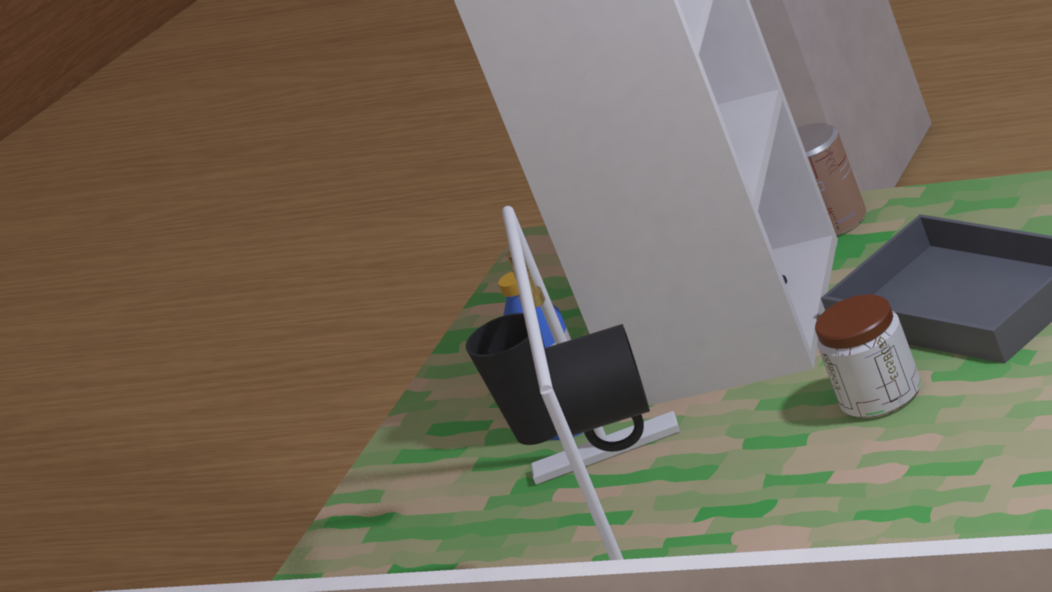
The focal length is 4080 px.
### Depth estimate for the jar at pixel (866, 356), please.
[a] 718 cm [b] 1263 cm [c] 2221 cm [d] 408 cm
d

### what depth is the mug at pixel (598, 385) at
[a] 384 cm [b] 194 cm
a

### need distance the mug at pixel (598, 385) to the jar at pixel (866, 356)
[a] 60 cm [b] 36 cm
b

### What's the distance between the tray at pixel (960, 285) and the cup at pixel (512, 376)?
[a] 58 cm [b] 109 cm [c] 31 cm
a

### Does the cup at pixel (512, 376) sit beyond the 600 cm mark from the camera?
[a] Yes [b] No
b

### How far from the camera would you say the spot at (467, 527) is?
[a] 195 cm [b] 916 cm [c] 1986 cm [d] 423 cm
d

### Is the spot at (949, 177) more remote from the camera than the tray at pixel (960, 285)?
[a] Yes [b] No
a

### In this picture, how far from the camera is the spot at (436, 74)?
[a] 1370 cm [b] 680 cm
b

